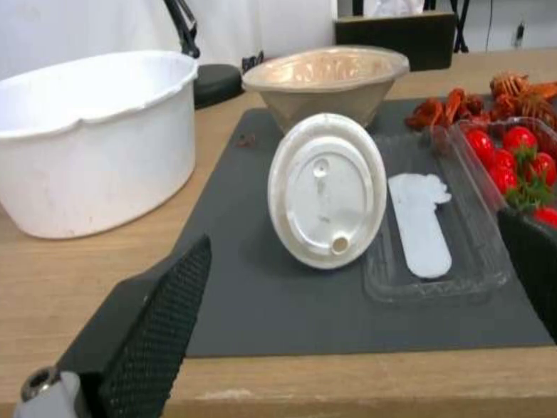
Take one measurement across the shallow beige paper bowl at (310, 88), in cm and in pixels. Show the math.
True size ≈ 16.1 cm
Opposite edges: (260, 92), (393, 83)
Size in the image = √((393 − 260)² + (92 − 83)²) = 133 px
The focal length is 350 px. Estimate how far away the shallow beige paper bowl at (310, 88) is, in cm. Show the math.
Depth = focal length × true size ÷ size in the image = 350 × 16.1 ÷ 133 = 42.4 cm
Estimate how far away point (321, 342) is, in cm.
22.8
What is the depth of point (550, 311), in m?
0.092
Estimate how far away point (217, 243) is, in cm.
31.6
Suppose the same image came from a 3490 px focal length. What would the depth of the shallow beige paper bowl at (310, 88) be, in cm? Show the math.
Depth = focal length × true size ÷ size in the image = 3490 × 16.1 ÷ 133 = 422.5 cm
